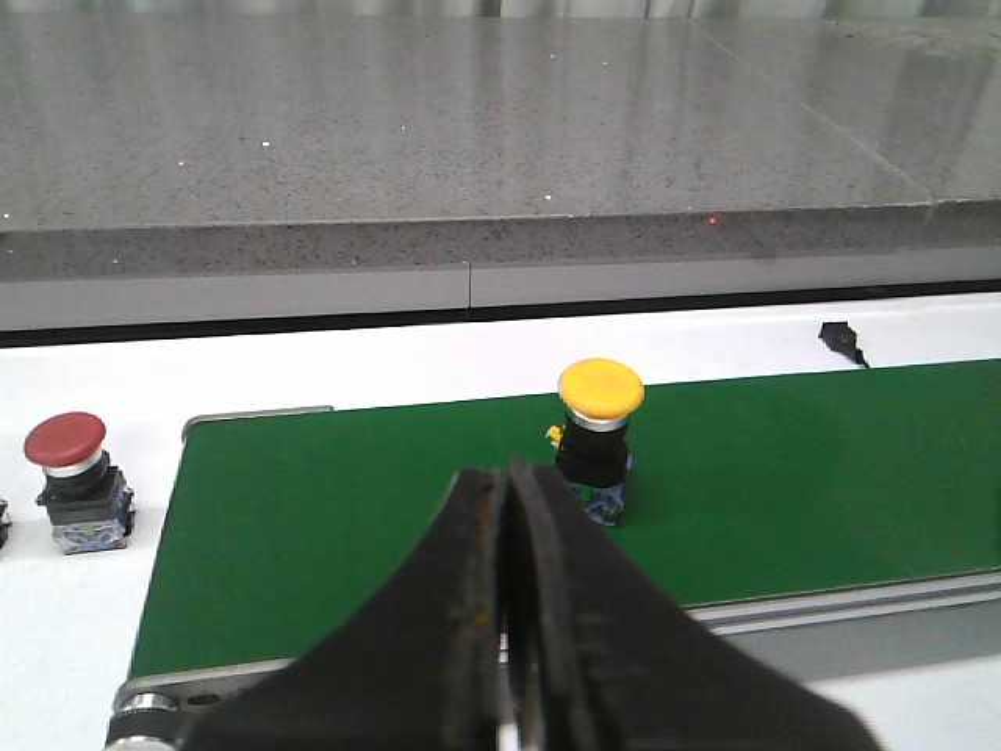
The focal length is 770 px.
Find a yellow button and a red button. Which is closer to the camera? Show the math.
Yellow button: pixel (599, 387), depth ≈ 32.9 cm
Red button: pixel (68, 438), depth ≈ 39.8 cm
Compare the depths: 32.9 < 39.8
Closer: yellow button
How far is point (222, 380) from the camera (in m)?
0.557
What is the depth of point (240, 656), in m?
0.307
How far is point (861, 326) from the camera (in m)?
0.643
